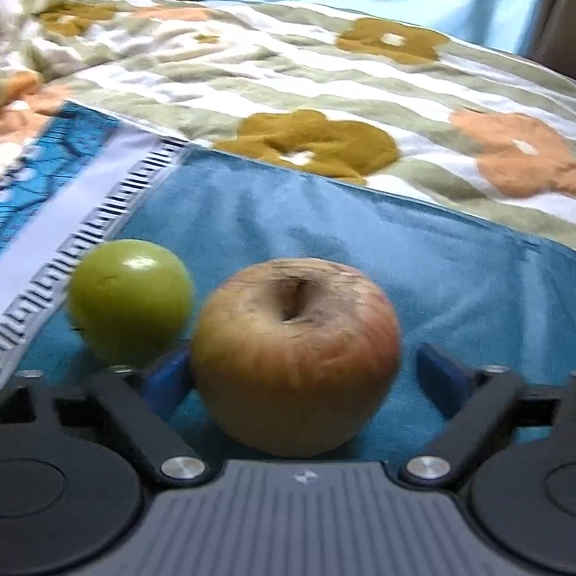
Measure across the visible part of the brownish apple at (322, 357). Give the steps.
Physical size: about 6.0 cm
Edges: (191, 357), (400, 357)
Apparent size = 400 - 191 = 209 px
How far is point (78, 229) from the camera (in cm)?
22.7
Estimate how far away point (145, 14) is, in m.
0.95
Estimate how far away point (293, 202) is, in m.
0.25
